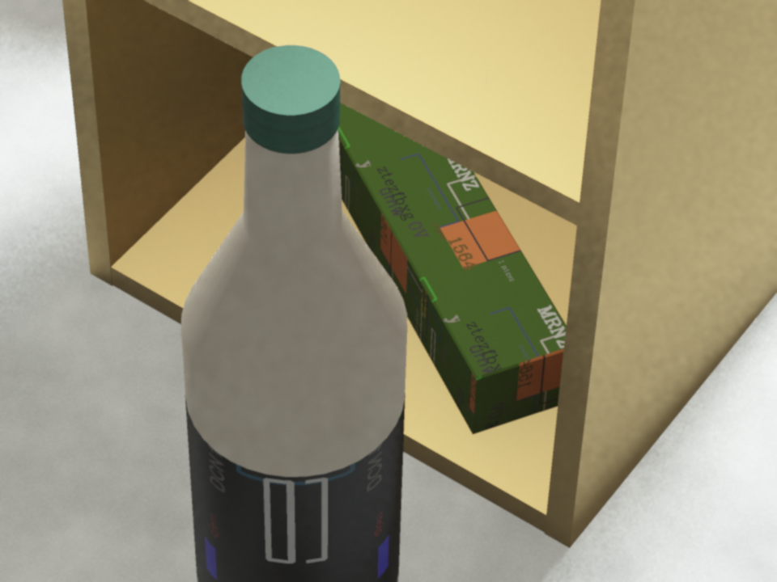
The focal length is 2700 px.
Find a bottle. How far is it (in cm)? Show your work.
Position in the image: (295, 357)
Opposite edges: (182, 313), (406, 313)
Size in the image = 406 - 182 = 224 px
Real size: about 7.5 cm
Distance from the camera = focal length * real size / size in the image = 2700 * 7.5 / 224 = 90.4 cm
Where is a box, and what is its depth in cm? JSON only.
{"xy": [454, 273], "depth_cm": 110.2}
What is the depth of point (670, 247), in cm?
100.1
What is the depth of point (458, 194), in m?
1.130
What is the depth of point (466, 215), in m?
1.123
